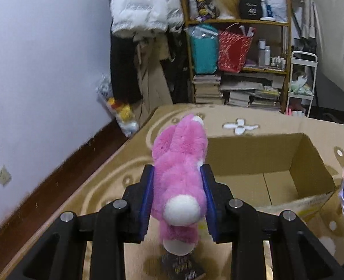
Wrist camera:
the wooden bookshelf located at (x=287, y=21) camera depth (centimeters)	74.6
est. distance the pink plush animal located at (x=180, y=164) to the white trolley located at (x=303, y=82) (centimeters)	127.2
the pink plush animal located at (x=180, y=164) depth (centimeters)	11.9
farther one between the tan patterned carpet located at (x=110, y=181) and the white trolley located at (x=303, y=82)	white trolley
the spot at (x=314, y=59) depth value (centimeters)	78.1
